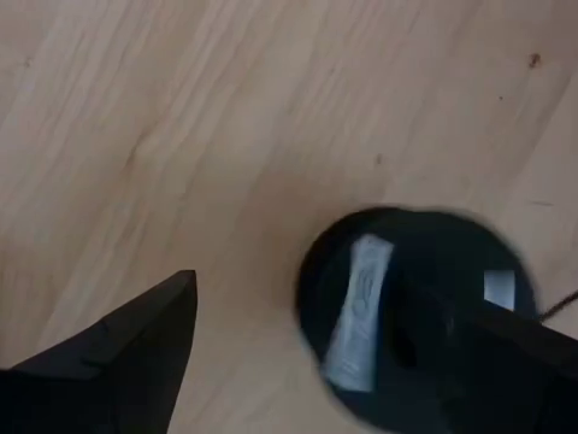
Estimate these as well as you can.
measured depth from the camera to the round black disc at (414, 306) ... 3.9 in
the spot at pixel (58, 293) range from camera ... 5.2 in
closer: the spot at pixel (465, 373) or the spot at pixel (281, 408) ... the spot at pixel (465, 373)
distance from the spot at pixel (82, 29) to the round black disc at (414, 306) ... 5.4 in
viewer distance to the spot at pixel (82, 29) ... 5.1 in
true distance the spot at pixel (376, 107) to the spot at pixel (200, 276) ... 3.5 in
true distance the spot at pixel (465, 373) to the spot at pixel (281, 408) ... 3.4 in
